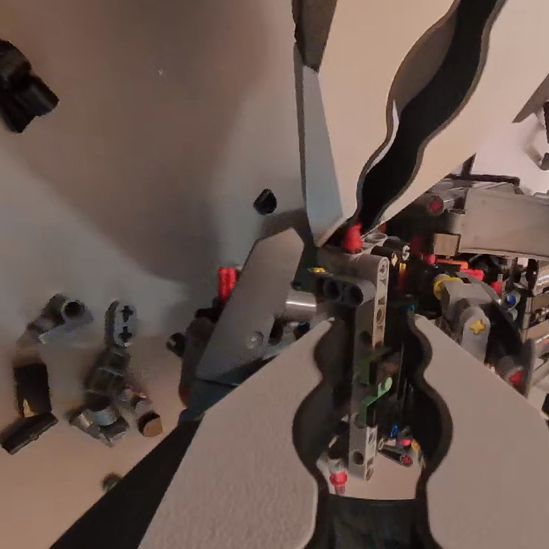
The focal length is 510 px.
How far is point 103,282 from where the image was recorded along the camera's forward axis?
0.183m

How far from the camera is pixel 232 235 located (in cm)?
21.3

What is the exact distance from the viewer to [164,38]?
18.4cm

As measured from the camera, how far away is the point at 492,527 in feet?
0.206

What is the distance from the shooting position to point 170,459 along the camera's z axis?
0.086m

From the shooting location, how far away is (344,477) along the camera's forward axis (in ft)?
0.518

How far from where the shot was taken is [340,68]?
0.405ft

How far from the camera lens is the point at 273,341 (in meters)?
0.131
